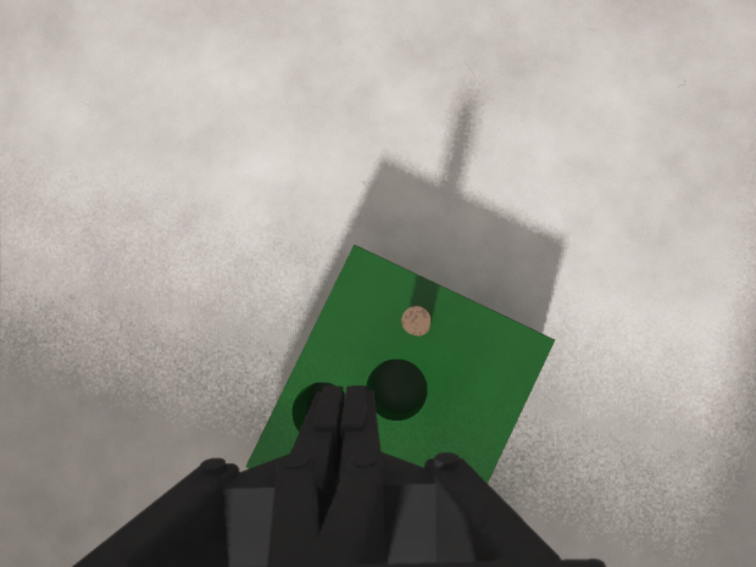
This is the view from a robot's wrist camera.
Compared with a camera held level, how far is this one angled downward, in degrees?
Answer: 83
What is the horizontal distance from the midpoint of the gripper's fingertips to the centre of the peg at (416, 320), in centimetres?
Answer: 3.3
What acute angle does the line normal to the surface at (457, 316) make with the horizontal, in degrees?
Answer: 90
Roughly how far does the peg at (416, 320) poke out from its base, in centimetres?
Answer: 5.1
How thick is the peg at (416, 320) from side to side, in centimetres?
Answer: 1.3
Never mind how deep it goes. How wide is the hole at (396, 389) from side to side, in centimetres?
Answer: 3.3
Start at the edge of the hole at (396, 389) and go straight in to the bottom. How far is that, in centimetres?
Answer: 3.5
